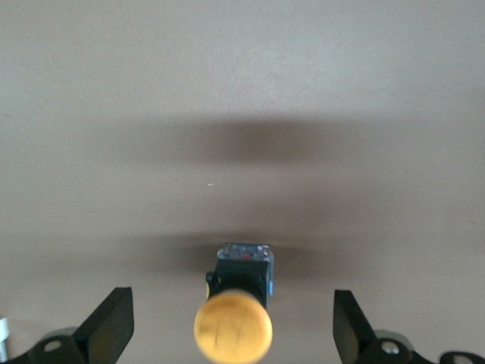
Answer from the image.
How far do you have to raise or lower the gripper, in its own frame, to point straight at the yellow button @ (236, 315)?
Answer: Move 7 millimeters down.
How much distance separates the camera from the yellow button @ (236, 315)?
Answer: That's 161 millimeters.
